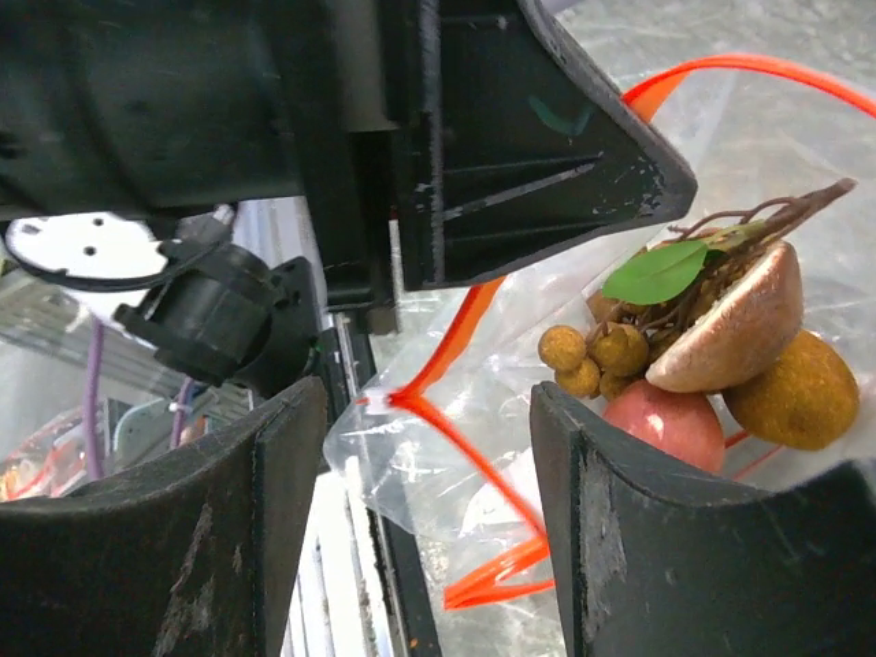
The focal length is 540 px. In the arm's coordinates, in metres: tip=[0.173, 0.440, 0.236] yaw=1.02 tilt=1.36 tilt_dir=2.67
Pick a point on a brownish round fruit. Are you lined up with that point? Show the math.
Brownish round fruit: pixel (801, 404)
Going straight down, the gripper lands at: (437, 385)
Error right in the picture ≈ 0.121 m
Error up in the picture ≈ 0.023 m (measured parallel to the ground, though from here the point appears below the landing spot)
Picture right, in the arm's axes = (cos(yaw), sin(yaw)) = (cos(1.02), sin(1.02)) = (0.523, 0.852)
Picture up, in the arm's axes = (-sin(yaw), cos(yaw)) = (-0.852, 0.523)
Move = error right × picture right + error up × picture up = 0.121 × (0.523, 0.852) + 0.023 × (-0.852, 0.523) = (0.044, 0.115) m
Target = tip + move = (0.173, 0.440) + (0.044, 0.115) = (0.217, 0.555) m
Length of the move = √(0.044² + 0.115²) = 0.123 m
Lined up (within 0.02 m)? 0.123 ≥ 0.02, so no
